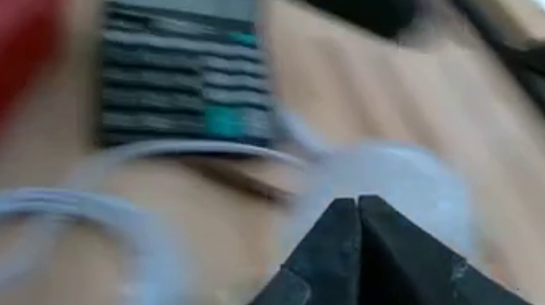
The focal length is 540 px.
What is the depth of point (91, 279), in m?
0.257
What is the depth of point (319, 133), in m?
0.386
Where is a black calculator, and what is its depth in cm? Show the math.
Position in the image: (184, 72)
Endpoints: (99, 56), (265, 56)
Span in pixels = 265 - 99 = 166 px
Real span: about 11.1 cm
Distance from the camera = focal length * real span / span in pixels = 540 * 11.1 / 166 = 36.1 cm
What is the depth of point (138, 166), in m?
0.314
